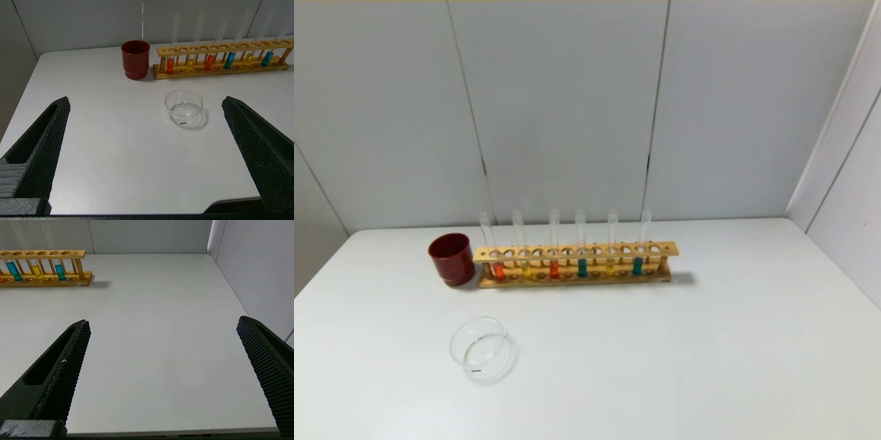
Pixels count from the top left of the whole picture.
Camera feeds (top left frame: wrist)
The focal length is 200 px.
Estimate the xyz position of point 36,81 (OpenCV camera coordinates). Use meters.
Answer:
(-0.336, -0.086, 0.574)

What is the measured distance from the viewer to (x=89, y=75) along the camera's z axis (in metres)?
0.596

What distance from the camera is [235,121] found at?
0.115 metres

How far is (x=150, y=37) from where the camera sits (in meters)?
0.727

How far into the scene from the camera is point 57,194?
354 millimetres

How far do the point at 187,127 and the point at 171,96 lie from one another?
106 millimetres

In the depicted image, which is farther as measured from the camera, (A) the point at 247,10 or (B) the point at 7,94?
(B) the point at 7,94

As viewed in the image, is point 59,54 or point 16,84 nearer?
point 59,54

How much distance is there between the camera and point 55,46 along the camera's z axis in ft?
2.317

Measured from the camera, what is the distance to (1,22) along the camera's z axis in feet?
2.037

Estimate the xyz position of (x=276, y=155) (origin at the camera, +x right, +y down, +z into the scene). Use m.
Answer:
(0.050, 0.018, 0.081)

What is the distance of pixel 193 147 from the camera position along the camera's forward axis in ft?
1.420

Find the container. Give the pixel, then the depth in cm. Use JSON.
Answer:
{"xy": [183, 107], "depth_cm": 50.8}

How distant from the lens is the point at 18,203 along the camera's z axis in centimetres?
5.8

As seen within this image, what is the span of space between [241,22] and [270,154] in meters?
0.773

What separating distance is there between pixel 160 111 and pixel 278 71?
15.53 inches

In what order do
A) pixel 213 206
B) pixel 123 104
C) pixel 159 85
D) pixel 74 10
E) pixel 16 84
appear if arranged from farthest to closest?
pixel 16 84 → pixel 74 10 → pixel 159 85 → pixel 123 104 → pixel 213 206

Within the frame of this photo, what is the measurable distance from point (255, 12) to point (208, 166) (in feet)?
1.948
